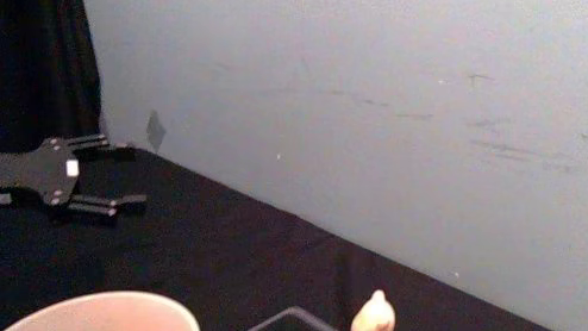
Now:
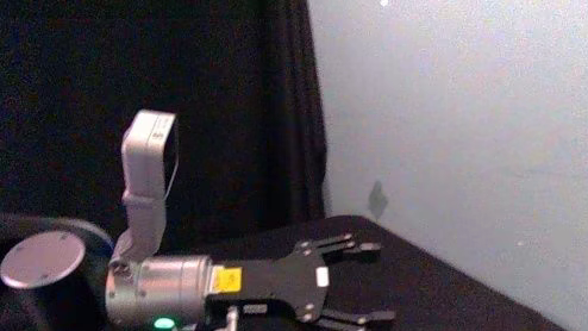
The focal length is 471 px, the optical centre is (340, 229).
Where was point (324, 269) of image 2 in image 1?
[74, 162]
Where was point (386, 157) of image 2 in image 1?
[160, 85]
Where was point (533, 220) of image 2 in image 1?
[287, 134]
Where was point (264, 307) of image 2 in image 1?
[8, 197]
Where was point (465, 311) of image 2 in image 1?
[233, 218]
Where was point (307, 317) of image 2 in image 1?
[55, 201]
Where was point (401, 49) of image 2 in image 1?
out of view
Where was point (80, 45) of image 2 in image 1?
out of view
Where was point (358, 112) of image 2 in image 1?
[129, 38]
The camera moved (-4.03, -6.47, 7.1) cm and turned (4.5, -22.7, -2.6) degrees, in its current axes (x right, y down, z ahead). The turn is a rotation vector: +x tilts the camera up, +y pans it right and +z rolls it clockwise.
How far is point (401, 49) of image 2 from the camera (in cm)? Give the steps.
In image 1: out of view, so can't triangulate
Depth by eye ≈ 68.7 cm
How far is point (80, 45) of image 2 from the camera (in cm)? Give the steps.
In image 1: out of view, so can't triangulate
Depth by eye ≈ 80.9 cm
